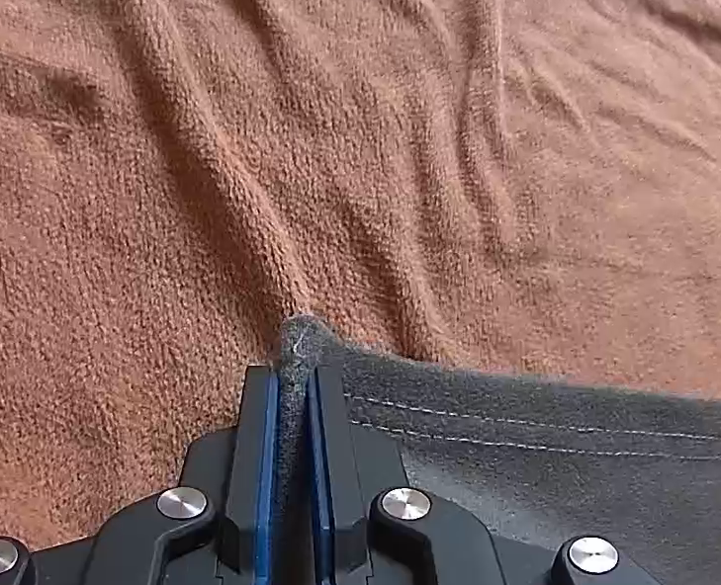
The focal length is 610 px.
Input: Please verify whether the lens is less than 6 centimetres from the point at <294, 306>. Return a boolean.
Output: False
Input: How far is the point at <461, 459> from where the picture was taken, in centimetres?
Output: 13.7
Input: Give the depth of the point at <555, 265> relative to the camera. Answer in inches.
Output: 6.6
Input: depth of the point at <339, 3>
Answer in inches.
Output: 7.1
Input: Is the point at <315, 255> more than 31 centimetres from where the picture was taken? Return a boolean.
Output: False
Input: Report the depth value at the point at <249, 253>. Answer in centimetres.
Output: 13.6
